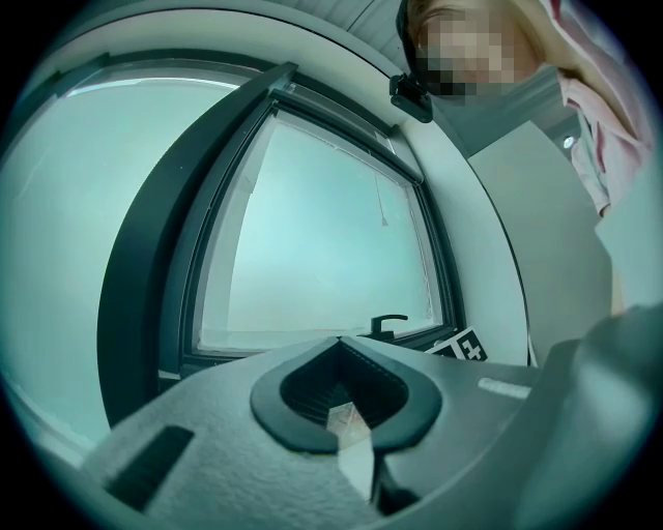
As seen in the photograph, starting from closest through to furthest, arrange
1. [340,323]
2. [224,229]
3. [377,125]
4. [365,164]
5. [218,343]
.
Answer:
1. [218,343]
2. [224,229]
3. [340,323]
4. [365,164]
5. [377,125]

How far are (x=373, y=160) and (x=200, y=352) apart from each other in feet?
2.768

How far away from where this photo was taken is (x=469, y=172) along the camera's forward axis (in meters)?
0.571

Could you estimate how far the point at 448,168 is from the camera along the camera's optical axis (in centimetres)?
67.0

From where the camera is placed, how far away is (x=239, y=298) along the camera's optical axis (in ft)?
0.878

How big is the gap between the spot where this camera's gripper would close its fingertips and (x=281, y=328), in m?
0.228

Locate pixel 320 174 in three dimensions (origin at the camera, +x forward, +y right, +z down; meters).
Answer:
(0.478, -0.047, -0.297)

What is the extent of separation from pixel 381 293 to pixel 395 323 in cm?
10.8

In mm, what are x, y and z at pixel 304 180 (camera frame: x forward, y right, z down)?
(433, -92, -249)

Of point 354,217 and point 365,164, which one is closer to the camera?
point 354,217

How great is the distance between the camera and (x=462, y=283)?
1.895 feet

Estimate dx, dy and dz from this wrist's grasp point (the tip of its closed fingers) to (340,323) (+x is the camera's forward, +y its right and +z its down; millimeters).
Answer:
(252, 6, 91)

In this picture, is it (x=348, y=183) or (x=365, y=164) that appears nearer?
(x=348, y=183)

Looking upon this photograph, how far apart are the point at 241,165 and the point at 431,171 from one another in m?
0.954

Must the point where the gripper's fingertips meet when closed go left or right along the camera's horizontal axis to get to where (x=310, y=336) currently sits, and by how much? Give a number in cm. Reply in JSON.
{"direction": "left", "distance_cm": 6.0}

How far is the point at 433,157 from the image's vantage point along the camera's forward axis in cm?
74.3

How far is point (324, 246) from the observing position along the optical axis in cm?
40.4

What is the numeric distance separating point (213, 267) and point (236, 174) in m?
0.225

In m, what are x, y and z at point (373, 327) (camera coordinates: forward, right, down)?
(0.374, 0.098, 0.163)

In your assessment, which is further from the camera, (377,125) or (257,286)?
(377,125)

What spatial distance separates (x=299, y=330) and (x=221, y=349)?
155mm

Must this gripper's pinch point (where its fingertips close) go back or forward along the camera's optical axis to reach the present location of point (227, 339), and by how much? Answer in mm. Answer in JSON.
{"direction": "forward", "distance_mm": 124}

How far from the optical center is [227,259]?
0.274 metres

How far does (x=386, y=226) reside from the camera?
0.583 meters

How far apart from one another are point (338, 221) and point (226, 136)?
1.168ft

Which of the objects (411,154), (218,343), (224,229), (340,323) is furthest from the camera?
(411,154)

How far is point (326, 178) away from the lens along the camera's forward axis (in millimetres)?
486
